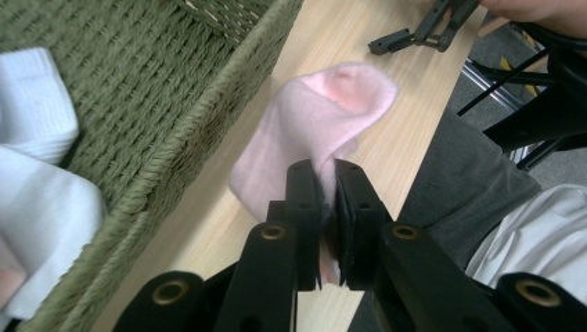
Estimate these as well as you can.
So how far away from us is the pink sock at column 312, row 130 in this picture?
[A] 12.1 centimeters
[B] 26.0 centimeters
A
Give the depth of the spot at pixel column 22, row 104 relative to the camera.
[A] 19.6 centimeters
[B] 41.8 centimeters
A
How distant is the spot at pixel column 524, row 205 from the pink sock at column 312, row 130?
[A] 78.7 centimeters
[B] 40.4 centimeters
B
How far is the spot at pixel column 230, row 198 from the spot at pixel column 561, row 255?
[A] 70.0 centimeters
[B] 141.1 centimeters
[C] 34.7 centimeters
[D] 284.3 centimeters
C
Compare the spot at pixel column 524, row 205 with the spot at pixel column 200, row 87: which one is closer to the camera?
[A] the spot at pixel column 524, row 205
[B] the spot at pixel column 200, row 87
B
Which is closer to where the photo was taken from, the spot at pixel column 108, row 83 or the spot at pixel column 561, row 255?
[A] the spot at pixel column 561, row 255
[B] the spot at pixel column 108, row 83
B
